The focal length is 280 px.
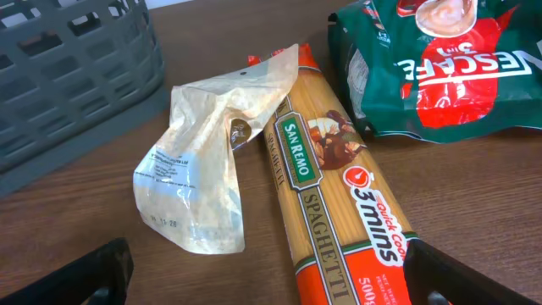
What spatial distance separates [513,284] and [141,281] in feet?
0.844

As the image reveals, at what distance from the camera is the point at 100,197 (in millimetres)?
261

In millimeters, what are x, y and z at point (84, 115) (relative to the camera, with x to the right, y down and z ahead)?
(-180, -35, 267)

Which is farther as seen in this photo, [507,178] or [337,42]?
[337,42]

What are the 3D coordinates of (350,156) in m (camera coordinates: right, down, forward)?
(0.064, 0.004, 0.216)

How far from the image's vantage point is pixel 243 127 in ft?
0.805

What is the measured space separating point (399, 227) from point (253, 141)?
154mm

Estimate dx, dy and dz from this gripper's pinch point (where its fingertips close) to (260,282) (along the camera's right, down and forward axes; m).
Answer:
(-0.006, 0.059, 0.102)

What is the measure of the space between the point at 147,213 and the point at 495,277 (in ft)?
0.816

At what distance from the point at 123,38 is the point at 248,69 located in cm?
12.9

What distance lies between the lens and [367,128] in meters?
0.227

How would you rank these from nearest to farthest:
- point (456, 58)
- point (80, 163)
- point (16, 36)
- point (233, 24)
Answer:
1. point (16, 36)
2. point (456, 58)
3. point (80, 163)
4. point (233, 24)

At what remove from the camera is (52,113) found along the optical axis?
24.6 centimetres

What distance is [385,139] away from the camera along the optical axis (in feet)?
0.862

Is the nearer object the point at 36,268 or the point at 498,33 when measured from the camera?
the point at 36,268

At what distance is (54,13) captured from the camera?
0.203m

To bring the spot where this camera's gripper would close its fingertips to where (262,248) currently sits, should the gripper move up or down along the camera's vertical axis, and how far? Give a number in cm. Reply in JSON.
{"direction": "down", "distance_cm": 4.0}

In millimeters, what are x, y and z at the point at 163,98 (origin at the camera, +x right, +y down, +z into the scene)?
(-125, -63, 328)

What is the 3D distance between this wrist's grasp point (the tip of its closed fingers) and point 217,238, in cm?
11.4

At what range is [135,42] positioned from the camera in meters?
0.256

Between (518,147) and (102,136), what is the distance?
1.328ft

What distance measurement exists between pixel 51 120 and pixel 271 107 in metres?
0.202

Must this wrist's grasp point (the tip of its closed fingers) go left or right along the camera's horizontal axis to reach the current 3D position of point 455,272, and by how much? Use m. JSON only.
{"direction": "right", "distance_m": 0.048}

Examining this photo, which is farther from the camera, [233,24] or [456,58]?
[233,24]

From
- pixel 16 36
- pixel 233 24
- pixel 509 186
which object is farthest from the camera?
pixel 233 24

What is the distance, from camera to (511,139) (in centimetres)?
24.5

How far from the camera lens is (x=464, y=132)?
0.224 m
